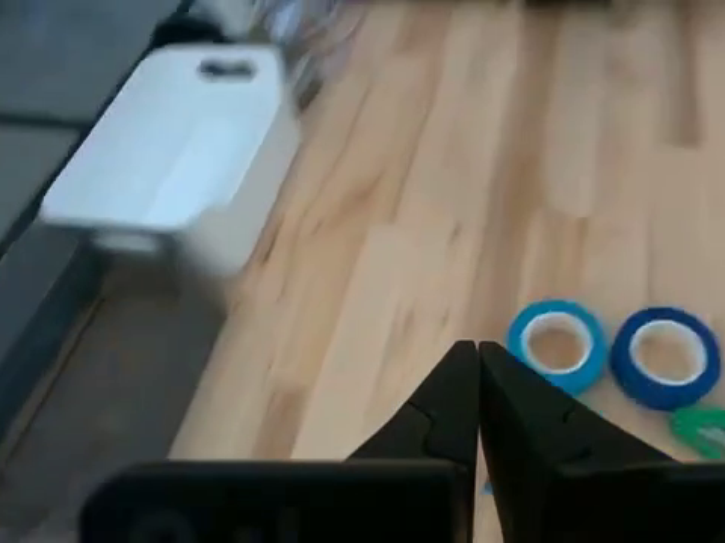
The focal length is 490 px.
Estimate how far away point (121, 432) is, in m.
0.348
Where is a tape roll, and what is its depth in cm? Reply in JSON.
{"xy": [553, 314], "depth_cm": 32.3}
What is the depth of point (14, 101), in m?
2.087
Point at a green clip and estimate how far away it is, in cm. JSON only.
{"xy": [707, 427], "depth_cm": 28.4}
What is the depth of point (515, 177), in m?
0.416
